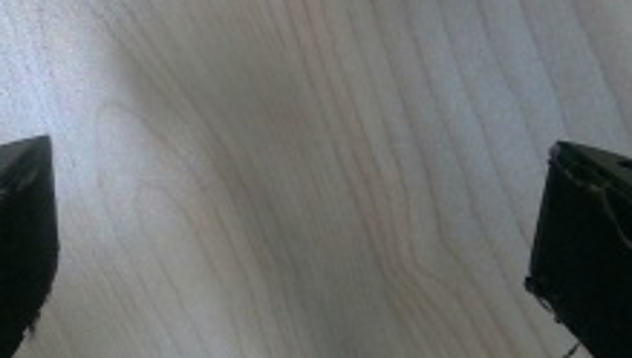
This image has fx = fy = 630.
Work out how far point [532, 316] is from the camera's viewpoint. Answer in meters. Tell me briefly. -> Somewhere near 0.178 m.
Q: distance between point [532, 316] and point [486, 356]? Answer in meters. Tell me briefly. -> Close to 0.016 m.
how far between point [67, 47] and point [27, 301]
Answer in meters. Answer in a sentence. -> My estimate is 0.073 m.
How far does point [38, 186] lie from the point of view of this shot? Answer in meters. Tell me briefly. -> 0.088 m or so.
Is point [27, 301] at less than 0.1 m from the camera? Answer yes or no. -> Yes
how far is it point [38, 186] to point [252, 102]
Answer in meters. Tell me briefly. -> Somewhere around 0.069 m.
